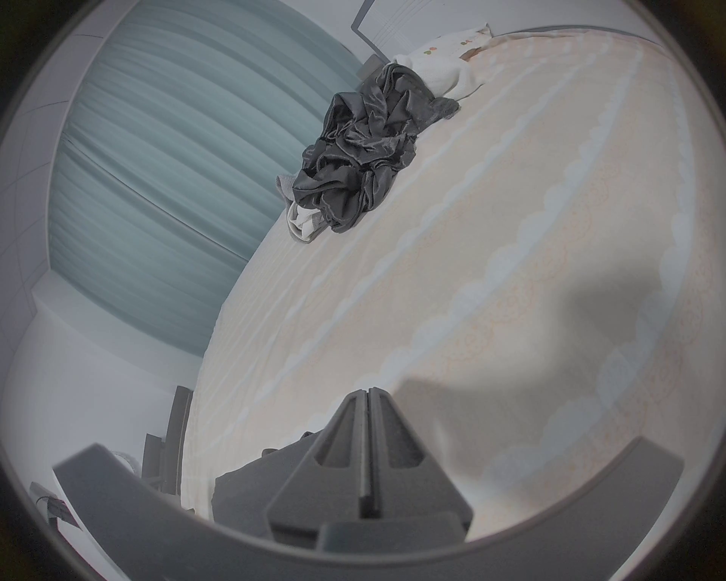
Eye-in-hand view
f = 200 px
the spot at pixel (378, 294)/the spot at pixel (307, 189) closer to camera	spot at pixel (378, 294)
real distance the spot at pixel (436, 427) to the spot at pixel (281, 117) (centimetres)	159.1
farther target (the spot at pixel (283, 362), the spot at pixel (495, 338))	spot at pixel (283, 362)
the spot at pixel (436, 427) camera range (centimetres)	8.0
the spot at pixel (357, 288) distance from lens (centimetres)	17.7
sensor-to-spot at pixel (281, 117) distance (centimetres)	95.7
